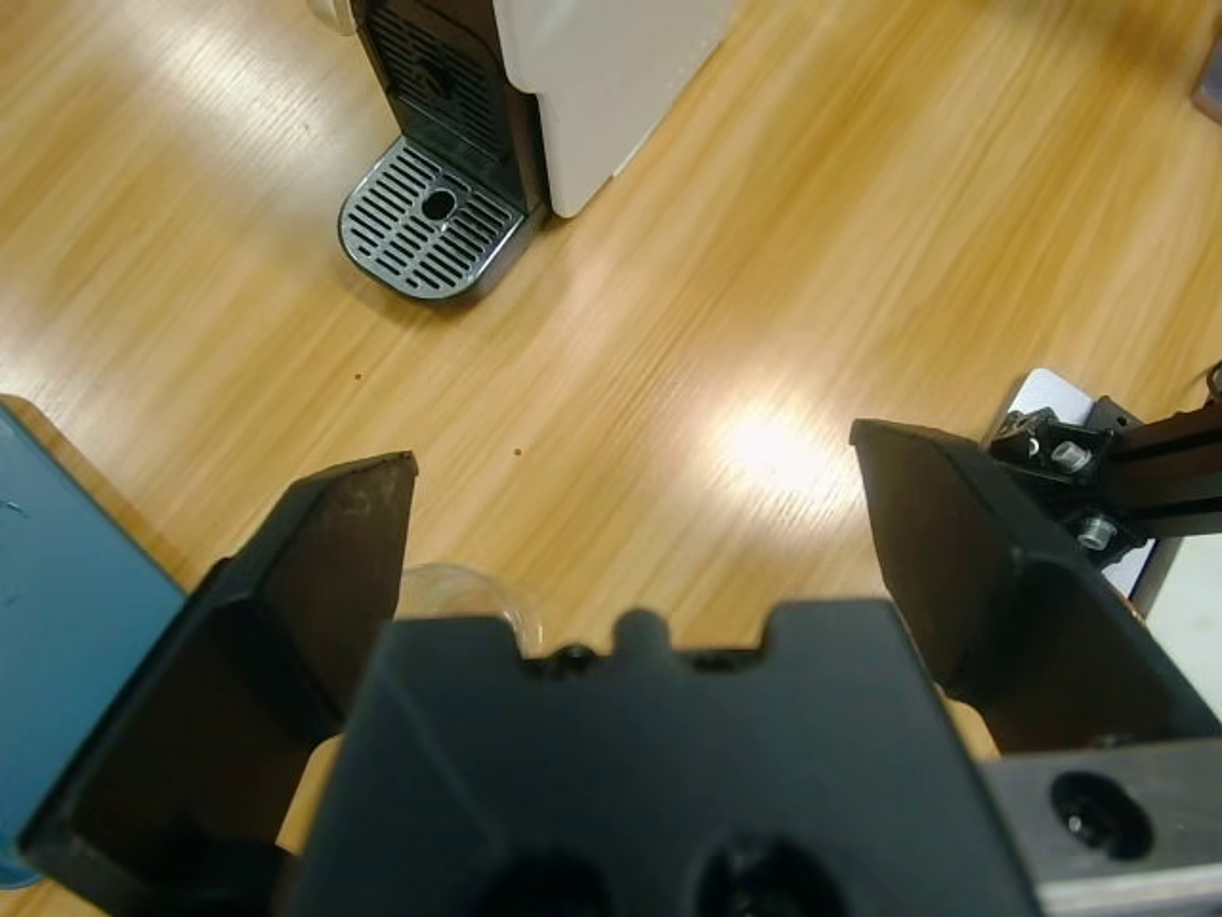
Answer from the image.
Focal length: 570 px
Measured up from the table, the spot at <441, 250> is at 0.024 m.
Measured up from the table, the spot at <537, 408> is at 0.000 m.
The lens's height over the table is 0.309 m.
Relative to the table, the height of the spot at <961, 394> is 0.000 m.
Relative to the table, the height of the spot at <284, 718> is 0.220 m.
